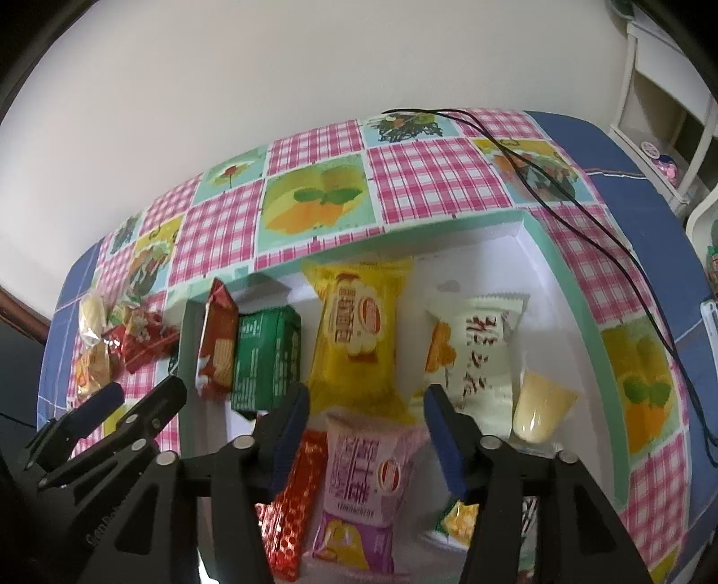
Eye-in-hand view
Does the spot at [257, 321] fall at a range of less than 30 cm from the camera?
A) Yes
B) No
A
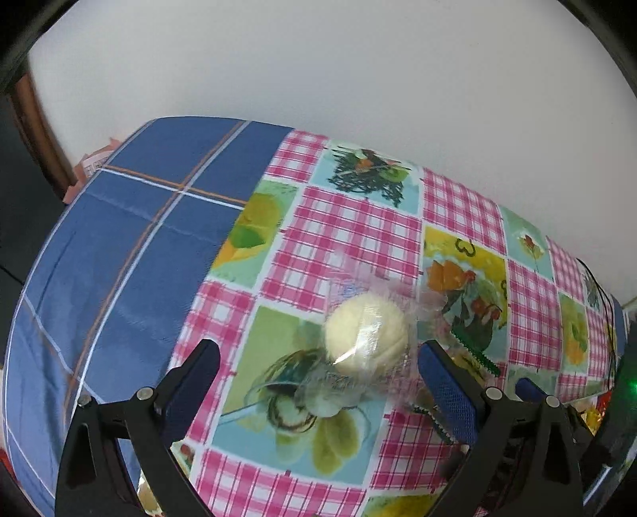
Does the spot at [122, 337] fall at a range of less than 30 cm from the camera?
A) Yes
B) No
A
